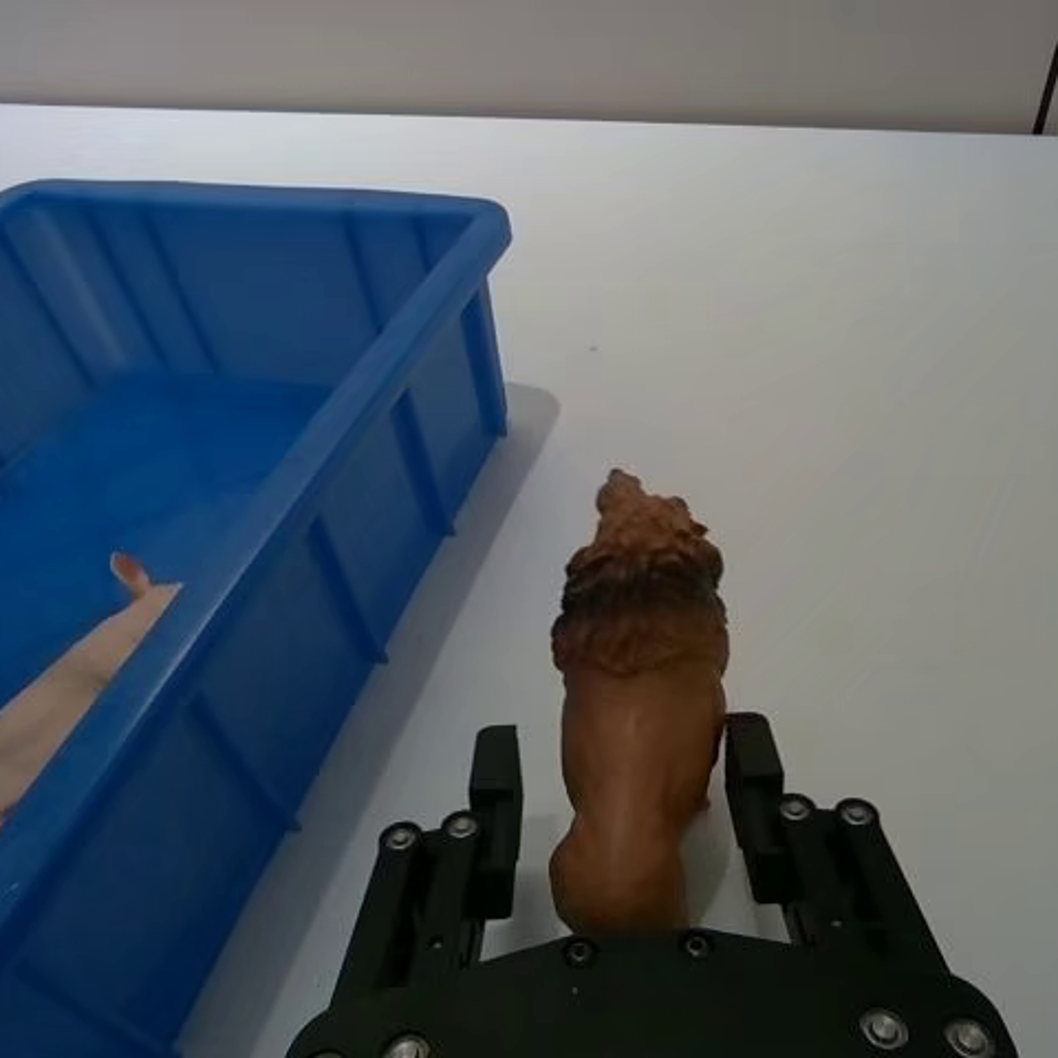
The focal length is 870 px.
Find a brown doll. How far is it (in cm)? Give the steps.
Position in the image: (638, 633)
Opposite edges: (564, 701), (723, 703)
Size in the image = √((723 - 564)² + (703 - 701)²) = 159 px
Actual size ≈ 2.9 cm
Distance from the camera = focal length · actual size / size in the image = 870 · 2.9 / 159 = 15.9 cm
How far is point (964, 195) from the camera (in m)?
0.379
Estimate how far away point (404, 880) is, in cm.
13.7
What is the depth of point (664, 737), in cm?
15.3
